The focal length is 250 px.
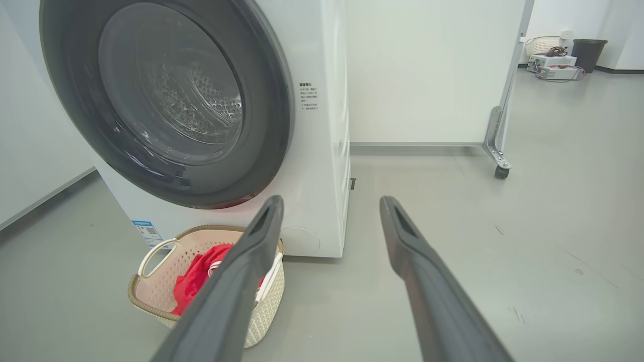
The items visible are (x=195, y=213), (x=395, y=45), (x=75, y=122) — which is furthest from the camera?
(x=395, y=45)

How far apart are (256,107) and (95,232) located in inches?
32.72

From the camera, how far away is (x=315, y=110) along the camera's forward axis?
39.7 cm

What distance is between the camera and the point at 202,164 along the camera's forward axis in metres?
0.483

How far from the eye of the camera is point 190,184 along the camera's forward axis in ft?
1.576

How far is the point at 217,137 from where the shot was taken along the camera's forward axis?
480 mm

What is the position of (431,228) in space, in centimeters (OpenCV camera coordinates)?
(31.6, 13.5, 69.9)

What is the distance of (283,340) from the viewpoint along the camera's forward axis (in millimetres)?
475

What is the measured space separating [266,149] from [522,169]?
3.226 ft

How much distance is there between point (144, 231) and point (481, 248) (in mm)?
876

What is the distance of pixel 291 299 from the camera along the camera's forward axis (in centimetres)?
54.6

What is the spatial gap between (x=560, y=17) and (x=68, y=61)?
3.341m

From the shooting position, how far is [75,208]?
93.3 centimetres

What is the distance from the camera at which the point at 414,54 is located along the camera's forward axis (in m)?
0.815

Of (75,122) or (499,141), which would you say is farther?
(499,141)

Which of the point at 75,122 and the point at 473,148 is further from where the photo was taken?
the point at 473,148

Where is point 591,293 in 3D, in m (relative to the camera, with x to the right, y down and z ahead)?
(0.579, 0.240, 0.489)
